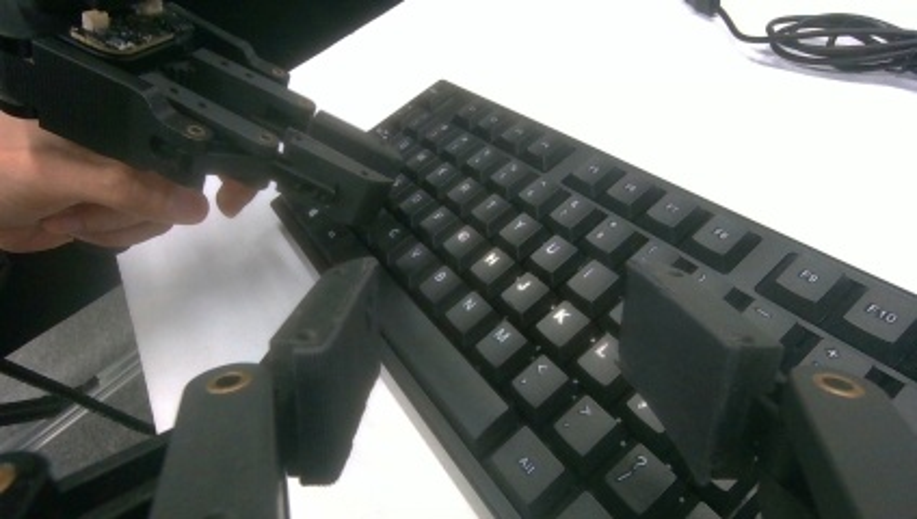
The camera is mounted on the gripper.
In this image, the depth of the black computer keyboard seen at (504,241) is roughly 7.4 inches.
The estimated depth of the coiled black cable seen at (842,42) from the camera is 9.0 inches.
